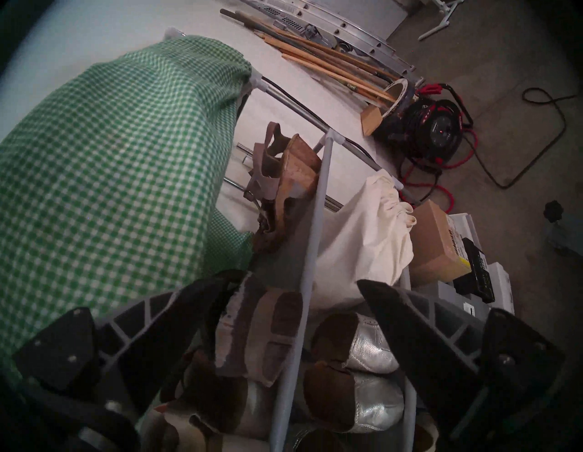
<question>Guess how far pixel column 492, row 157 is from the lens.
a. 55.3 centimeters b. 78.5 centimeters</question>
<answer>b</answer>
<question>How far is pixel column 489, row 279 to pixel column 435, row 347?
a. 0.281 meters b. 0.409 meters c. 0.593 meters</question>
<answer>c</answer>
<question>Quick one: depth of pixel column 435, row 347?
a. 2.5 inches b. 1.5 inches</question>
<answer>a</answer>
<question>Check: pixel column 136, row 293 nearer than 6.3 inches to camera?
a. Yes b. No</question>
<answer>a</answer>
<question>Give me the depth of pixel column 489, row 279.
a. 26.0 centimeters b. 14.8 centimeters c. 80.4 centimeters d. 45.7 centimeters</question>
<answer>d</answer>
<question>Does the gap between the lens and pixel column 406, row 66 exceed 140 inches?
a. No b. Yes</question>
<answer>a</answer>
